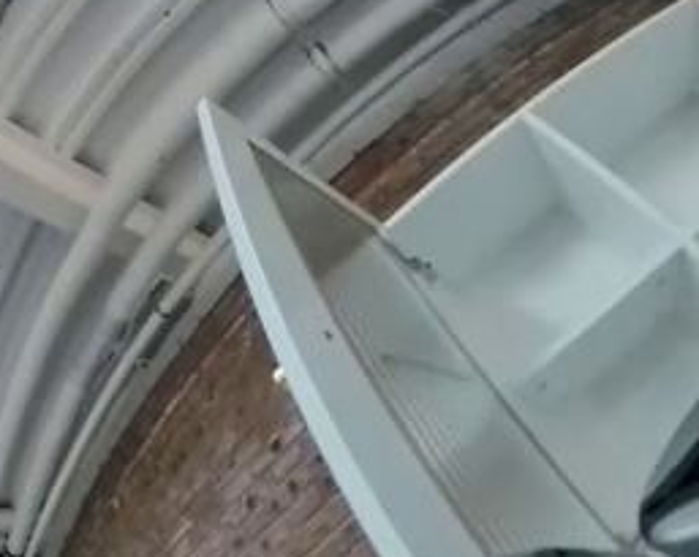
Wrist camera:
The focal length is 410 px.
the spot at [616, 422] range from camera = 19.2 in
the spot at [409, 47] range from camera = 42.9 in
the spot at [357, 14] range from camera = 38.6 in
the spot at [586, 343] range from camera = 15.9 in
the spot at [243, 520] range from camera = 39.5 in
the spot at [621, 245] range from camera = 21.1 in
